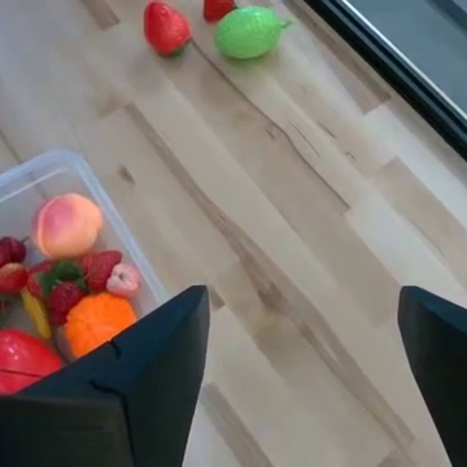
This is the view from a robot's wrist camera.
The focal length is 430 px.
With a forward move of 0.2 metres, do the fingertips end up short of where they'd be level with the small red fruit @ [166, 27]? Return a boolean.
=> true
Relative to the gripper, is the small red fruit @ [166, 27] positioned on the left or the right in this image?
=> left
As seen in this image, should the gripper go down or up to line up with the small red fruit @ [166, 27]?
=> up
